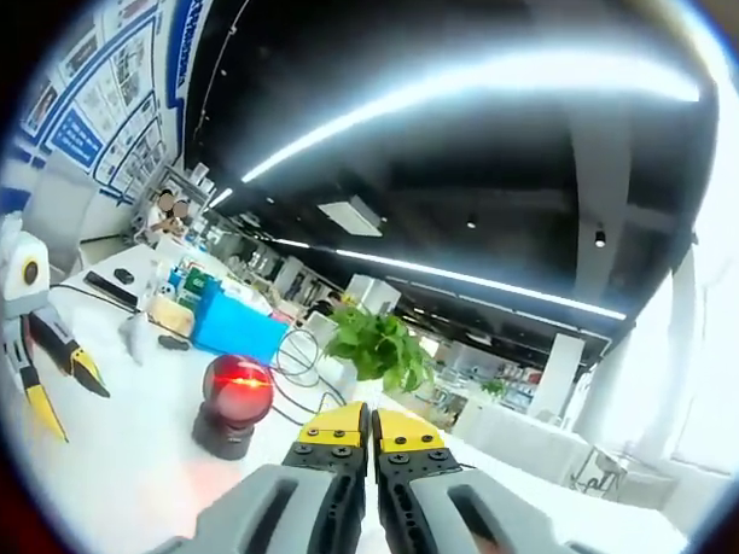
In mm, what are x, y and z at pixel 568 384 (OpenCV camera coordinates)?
(3798, 2058, 3501)

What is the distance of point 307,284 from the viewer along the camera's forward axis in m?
5.646

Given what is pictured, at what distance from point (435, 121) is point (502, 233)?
1.637 m

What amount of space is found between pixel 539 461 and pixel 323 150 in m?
3.704

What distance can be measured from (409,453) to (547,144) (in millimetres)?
2334

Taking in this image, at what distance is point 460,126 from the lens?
187.4cm

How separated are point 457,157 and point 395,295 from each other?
3675mm

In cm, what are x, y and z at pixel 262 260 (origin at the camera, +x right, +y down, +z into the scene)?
(-262.2, -42.3, 590.4)

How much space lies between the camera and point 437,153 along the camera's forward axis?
232.6cm

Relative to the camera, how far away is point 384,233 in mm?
4484

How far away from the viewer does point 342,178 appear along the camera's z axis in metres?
3.545

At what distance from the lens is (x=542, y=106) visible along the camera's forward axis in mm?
1250

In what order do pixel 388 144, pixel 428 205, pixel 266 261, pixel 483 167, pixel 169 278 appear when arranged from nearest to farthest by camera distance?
pixel 169 278 → pixel 483 167 → pixel 388 144 → pixel 428 205 → pixel 266 261

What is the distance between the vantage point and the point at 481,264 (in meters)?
3.717

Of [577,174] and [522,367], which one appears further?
[522,367]

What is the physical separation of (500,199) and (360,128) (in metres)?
1.712

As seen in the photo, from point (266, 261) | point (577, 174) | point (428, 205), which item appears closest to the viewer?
point (577, 174)

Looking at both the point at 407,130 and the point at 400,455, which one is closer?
the point at 400,455

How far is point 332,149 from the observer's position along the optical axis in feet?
9.928

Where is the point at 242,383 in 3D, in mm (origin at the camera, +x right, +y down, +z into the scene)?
(-145, 118, 246)

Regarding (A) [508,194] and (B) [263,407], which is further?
(A) [508,194]

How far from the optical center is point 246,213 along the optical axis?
6013 millimetres

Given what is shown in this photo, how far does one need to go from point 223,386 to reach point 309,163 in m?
3.889
